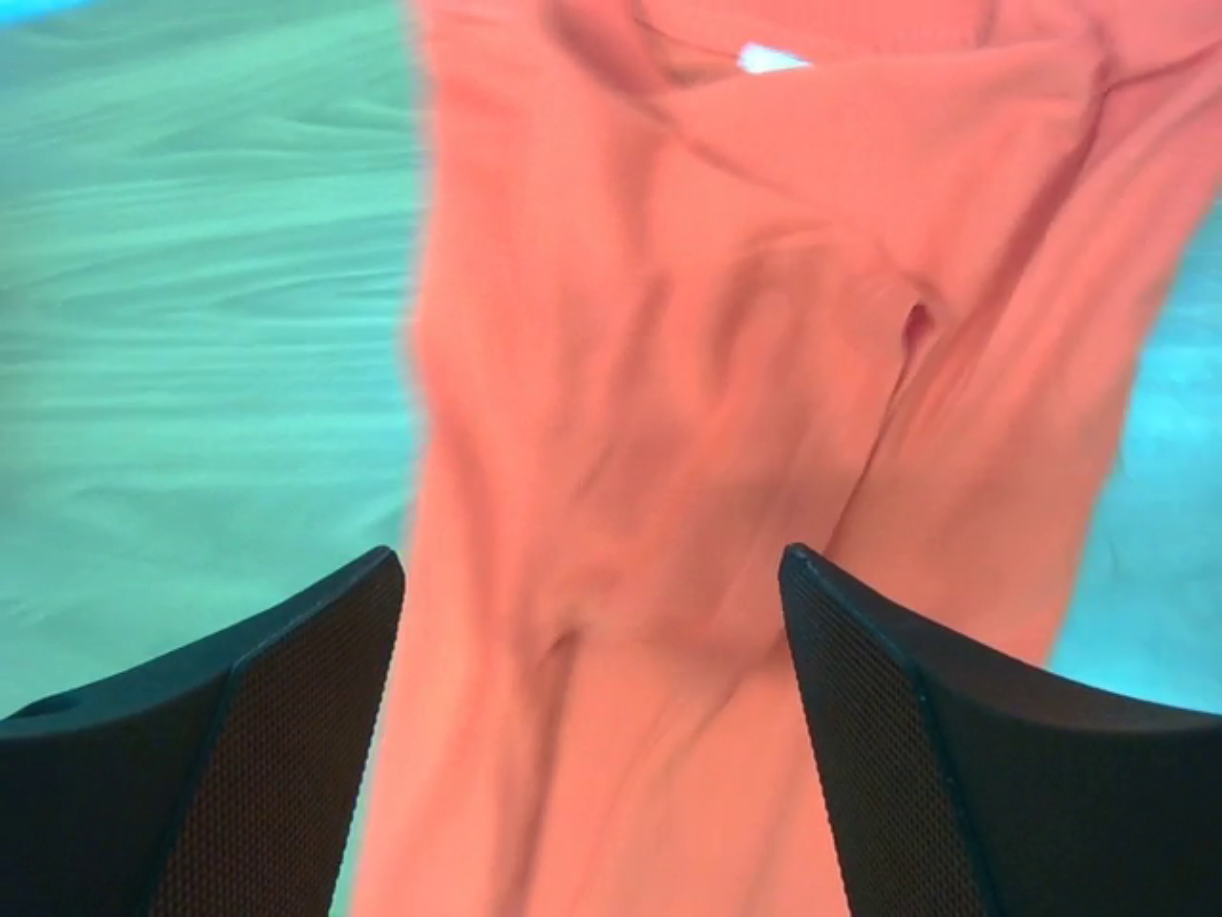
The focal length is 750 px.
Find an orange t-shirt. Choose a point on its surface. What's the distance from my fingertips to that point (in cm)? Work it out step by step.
Where the fingertips would meet: pixel (585, 561), depth ≈ 14.9 cm
Orange t-shirt: pixel (829, 304), depth ≈ 23.4 cm
Forward = object depth - fingertip depth = 23.4 - 14.9 = 8.5 cm
Right of the fingertips ≈ 7.3 cm
Down from the fingertips ≈ -6.9 cm
Distance = √(forward² + right² + down²) = √(8.5² + 7.3² + (-6.9)²) = 13.2 cm
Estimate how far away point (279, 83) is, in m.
0.306
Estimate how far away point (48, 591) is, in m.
0.401
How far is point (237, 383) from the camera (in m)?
0.332
